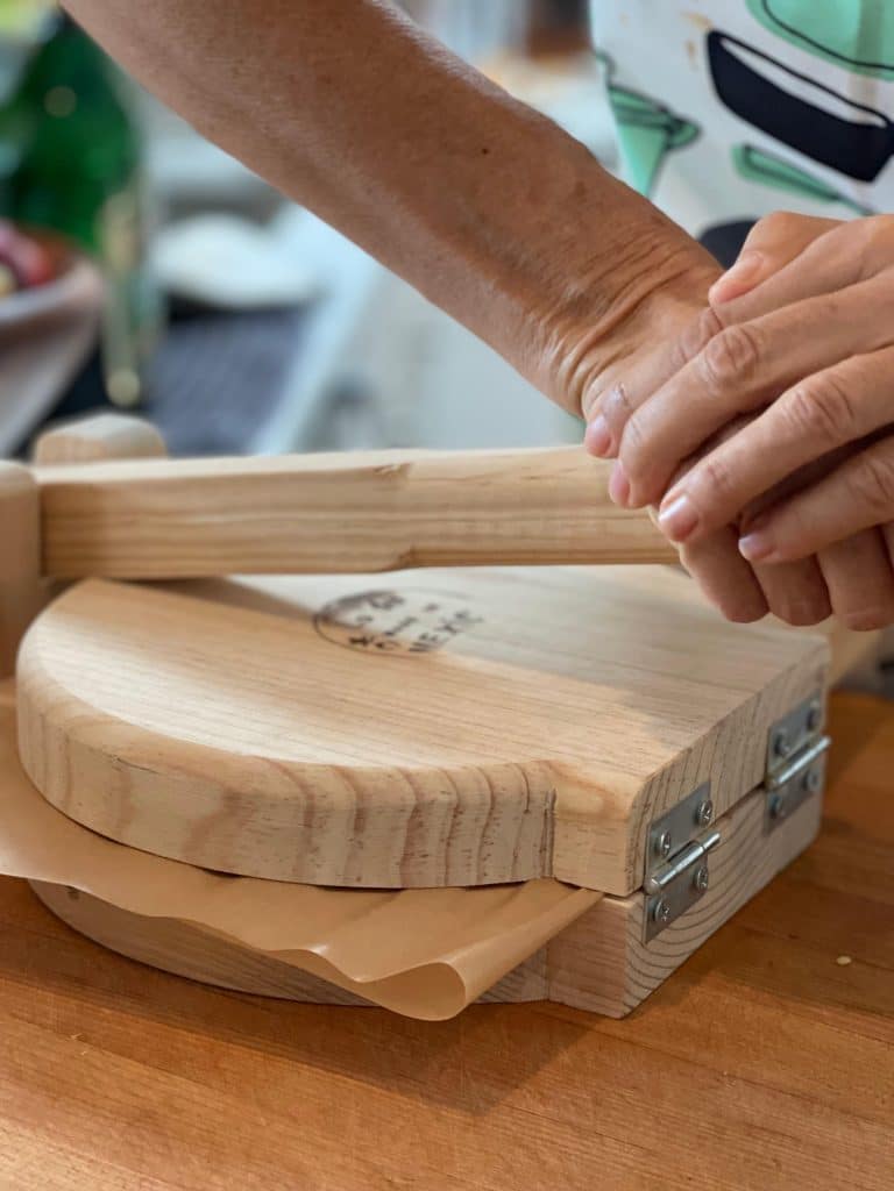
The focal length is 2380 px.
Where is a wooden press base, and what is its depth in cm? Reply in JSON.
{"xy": [550, 976], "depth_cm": 70.2}
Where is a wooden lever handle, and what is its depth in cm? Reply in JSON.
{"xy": [335, 514], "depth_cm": 78.8}
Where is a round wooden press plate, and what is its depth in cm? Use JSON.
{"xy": [399, 717], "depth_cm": 71.9}
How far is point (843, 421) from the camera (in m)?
0.657
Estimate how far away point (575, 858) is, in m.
0.692
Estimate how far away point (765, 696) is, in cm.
74.5
